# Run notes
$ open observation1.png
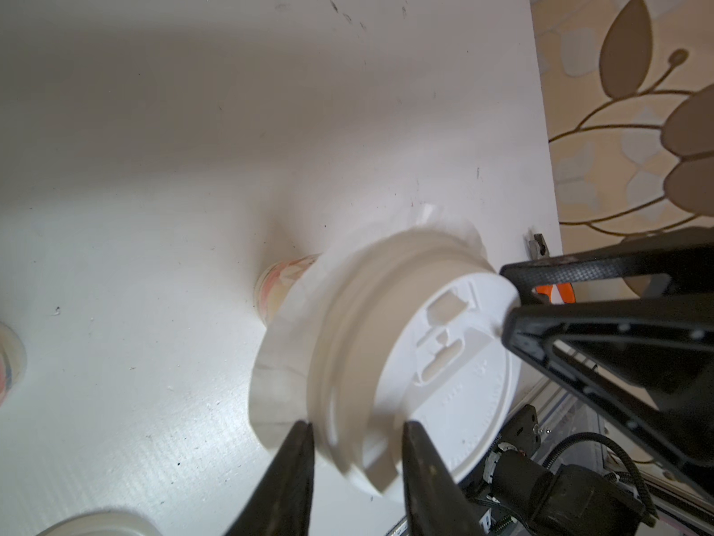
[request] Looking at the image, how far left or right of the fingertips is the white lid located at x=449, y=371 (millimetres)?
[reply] To be in line with the white lid located at x=449, y=371, the fingertips should slide 33 mm to the right.
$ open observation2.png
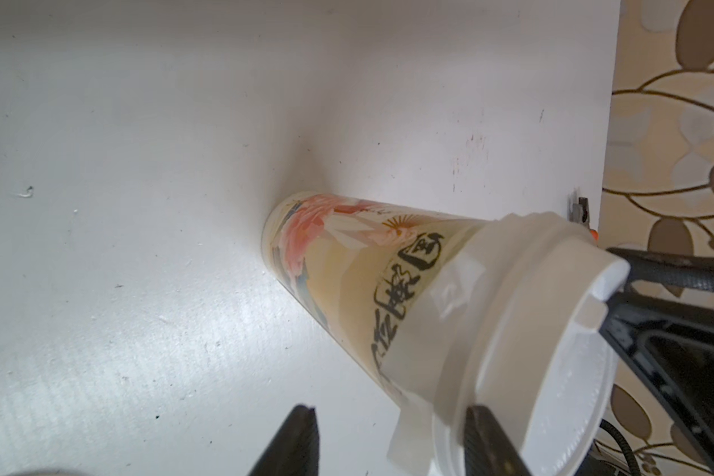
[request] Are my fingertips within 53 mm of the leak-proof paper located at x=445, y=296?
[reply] Yep.
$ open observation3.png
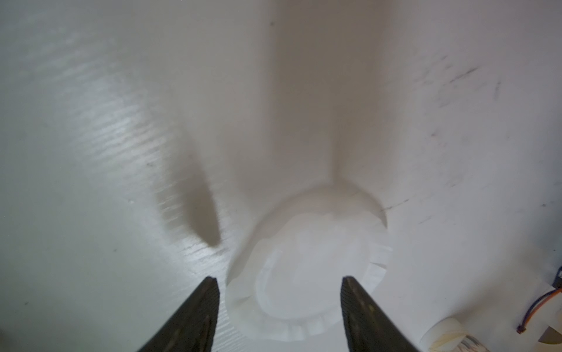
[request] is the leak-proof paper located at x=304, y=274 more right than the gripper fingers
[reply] Yep.
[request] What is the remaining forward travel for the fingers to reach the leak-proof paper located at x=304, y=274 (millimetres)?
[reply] Along the gripper's pointing direction, the leak-proof paper located at x=304, y=274 lies ahead of the fingertips by 31 mm.
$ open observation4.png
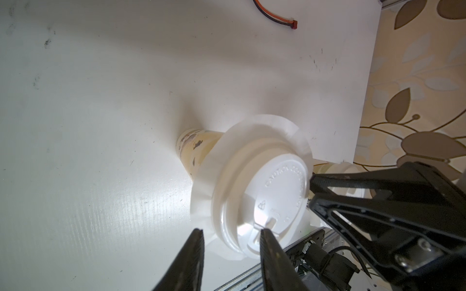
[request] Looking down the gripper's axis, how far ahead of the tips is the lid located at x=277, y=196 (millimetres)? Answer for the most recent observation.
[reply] Along where the gripper points, the separation between its tips and the lid located at x=277, y=196 is 29 mm.
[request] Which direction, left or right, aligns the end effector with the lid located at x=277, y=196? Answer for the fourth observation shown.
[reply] Relative to the gripper, the lid located at x=277, y=196 is on the right.
